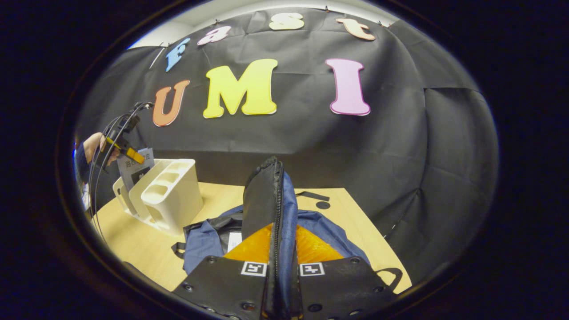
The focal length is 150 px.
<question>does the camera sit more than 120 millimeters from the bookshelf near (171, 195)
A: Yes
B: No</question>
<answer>A</answer>
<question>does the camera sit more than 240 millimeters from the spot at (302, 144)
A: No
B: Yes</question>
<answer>B</answer>
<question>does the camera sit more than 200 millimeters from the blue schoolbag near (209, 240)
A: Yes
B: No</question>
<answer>A</answer>
